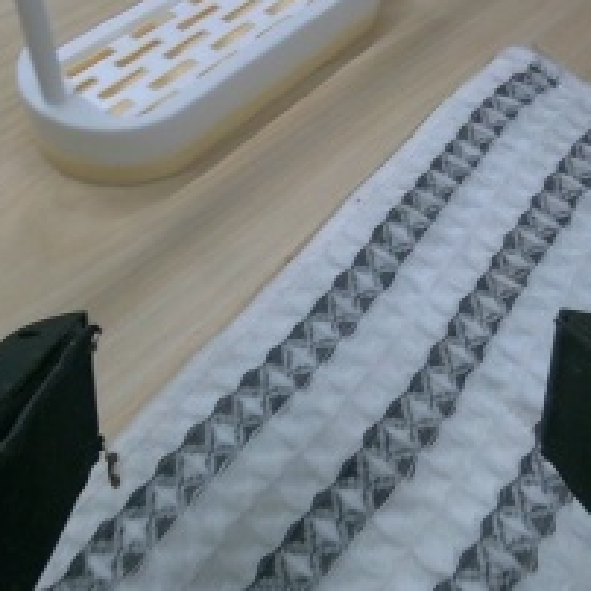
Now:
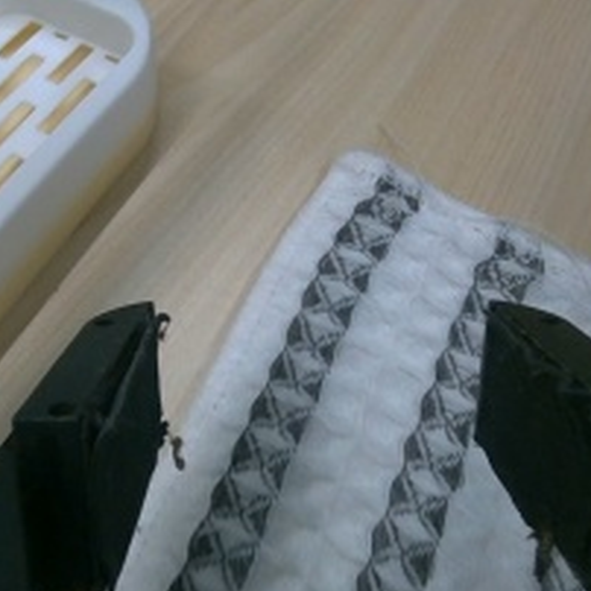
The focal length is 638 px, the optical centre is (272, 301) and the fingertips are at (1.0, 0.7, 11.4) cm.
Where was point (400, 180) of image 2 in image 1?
[546, 67]
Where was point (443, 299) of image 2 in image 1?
[567, 134]
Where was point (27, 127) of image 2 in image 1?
[298, 2]
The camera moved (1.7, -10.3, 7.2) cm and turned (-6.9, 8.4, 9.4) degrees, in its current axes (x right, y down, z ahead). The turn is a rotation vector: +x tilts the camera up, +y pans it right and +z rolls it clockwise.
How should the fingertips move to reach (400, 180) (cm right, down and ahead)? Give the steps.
Match in image 1: (546, 67)
Lens distortion: small
Corrected for the turn = (546, 67) rotated by (6.9, -8.4, -9.4) degrees = (406, -46)
Shift in y = -46 − 180 = -226 px
Pixels from centre = -46 − 301 = -347 px
Depth = (focal length × move down − pixels from centre × move ahead) ÷ shift = (638 × (-10.3) − (-347) × 7.2) ÷ (-226) = (-6571.4 − (-2498.4)) ÷ (-226) = -4073 ÷ (-226) = 18.0 cm
Right of the camera = (x − centre x) × depth ÷ focal length = (400 − 272) × 18.0 ÷ 638 = 3.6 cm
Down from the camera = (y − centre y) × depth ÷ focal length = (180 − 301) × 18.0 ÷ 638 = -3.4 cm
From the fingertips = (right, down, depth) − fingertips = (3.6, -3.4, 18.0) − (1.0, 0.7, 11.4) = (2.6, -4.1, 6.6) cm
Between the fingers? no
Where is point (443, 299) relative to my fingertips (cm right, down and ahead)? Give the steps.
Match in image 1: (567, 134)
Lens distortion: small
Corrected for the turn = (567, 134) rotated by (6.9, -8.4, -9.4) degrees = (434, 21)
Shift in y = 21 − 299 = -278 px
Pixels from centre = 21 − 301 = -280 px
Depth = (focal length × move down − pixels from centre × move ahead) ÷ shift = (638 × (-10.3) − (-280) × 7.2) ÷ (-278) = (-6571.4 − (-2016)) ÷ (-278) = -4555.4 ÷ (-278) = 16.4 cm
Right of the camera = (x − centre x) × depth ÷ focal length = (443 − 272) × 16.4 ÷ 638 = 4.4 cm
Down from the camera = (y − centre y) × depth ÷ focal length = (299 − 301) × 16.4 ÷ 638 = -0.1 cm
From the fingertips = (right, down, depth) − fingertips = (4.4, -0.1, 16.4) − (1.0, 0.7, 11.4) = (3.4, -0.8, 5.0) cm
Between the fingers? no
